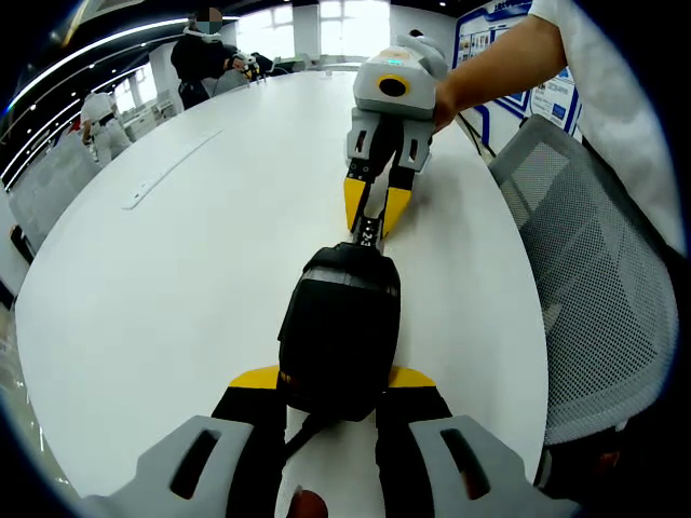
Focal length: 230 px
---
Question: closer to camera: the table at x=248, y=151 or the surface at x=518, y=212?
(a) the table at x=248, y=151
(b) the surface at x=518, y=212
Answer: b

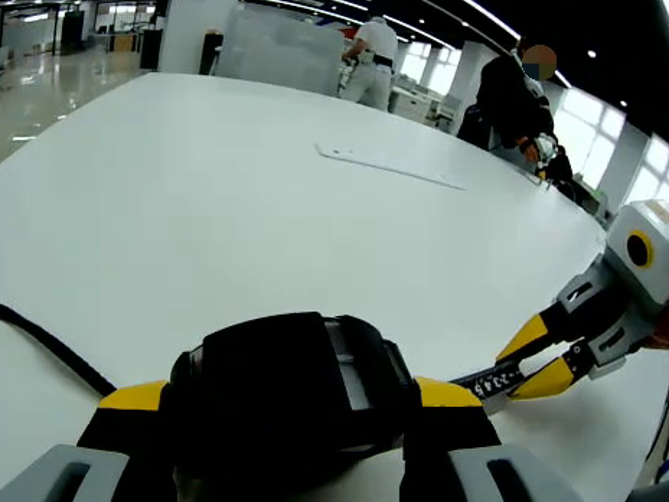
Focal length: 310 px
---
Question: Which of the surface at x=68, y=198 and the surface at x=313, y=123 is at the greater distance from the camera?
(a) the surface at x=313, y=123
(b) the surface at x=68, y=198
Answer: a

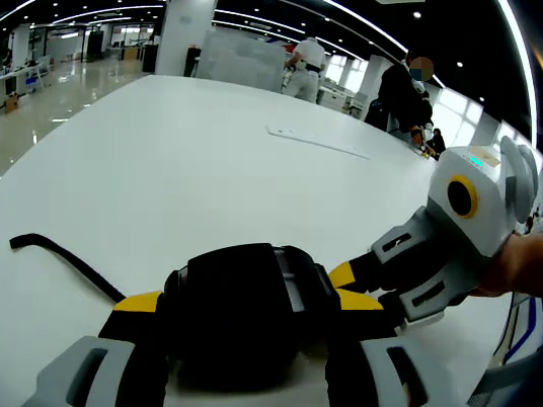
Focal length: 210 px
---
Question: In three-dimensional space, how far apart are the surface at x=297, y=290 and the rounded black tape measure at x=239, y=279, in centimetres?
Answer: 2.4 cm

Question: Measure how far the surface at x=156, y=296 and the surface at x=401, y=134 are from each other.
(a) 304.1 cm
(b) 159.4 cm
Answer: b

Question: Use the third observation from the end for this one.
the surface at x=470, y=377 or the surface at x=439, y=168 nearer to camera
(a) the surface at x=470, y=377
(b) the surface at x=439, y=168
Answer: a

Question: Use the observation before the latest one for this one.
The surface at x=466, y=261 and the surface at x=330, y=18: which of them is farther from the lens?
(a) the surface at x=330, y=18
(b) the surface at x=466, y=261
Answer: a

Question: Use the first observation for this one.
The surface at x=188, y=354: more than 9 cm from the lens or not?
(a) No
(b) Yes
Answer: b

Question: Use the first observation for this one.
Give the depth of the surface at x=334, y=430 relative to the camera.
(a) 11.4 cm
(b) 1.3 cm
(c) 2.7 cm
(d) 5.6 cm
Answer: a

